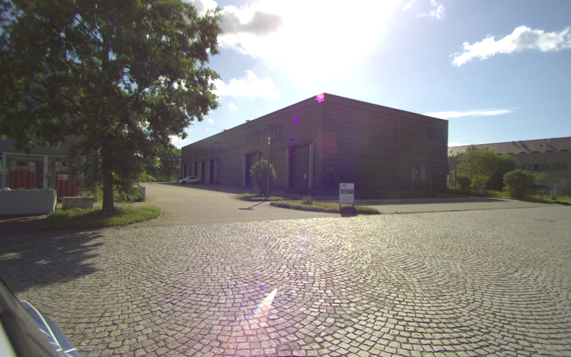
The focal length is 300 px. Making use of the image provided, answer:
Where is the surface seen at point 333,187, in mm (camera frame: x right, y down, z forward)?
(4421, 811, 25122)

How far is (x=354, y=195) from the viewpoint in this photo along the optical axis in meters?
14.8

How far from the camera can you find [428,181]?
40.2m

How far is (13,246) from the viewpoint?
6.25 meters

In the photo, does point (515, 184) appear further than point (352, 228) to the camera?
Yes

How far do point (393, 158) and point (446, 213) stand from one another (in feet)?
70.9

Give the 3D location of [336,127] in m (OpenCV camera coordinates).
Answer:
(6.01, -5.27, 31.95)

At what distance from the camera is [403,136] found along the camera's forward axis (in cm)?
3767

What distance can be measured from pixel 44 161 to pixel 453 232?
60.8ft

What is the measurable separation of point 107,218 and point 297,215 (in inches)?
278

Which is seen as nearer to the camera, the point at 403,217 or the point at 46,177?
the point at 403,217

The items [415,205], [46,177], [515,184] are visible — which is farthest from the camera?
[515,184]

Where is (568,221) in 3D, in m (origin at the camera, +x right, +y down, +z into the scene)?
(13.28, 1.99, 13.70)

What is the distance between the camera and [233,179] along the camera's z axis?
52093 mm

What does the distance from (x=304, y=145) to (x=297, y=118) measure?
13.4 feet

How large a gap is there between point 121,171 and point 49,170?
25.3 ft

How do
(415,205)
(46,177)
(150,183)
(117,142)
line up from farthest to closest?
(415,205) > (46,177) > (150,183) > (117,142)

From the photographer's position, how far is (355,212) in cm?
1381

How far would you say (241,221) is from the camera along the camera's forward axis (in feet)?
34.4

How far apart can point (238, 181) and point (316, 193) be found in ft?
90.4

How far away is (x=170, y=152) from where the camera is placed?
419 inches

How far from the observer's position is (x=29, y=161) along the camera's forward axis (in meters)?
14.7

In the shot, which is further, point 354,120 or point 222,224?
point 354,120
